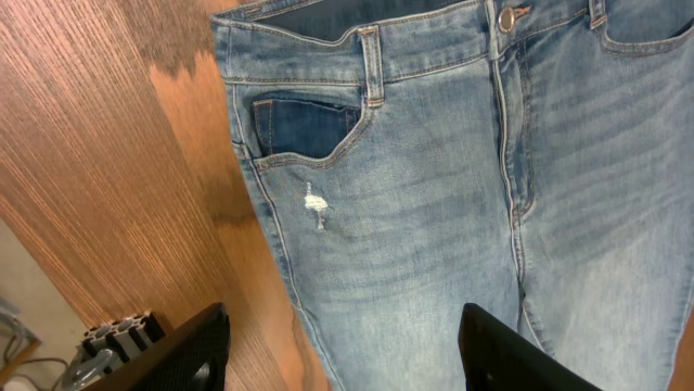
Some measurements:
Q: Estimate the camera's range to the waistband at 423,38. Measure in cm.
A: 25.1 cm
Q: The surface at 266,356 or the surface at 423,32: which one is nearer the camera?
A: the surface at 423,32
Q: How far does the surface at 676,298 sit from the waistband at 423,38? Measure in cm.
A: 43.0 cm
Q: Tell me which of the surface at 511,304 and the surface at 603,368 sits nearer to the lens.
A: the surface at 511,304
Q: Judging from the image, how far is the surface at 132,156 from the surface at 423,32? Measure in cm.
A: 23.0 cm
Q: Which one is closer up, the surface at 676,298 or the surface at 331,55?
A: the surface at 331,55
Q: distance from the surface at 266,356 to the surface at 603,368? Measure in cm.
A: 42.1 cm
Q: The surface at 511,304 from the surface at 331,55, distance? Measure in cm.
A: 30.9 cm
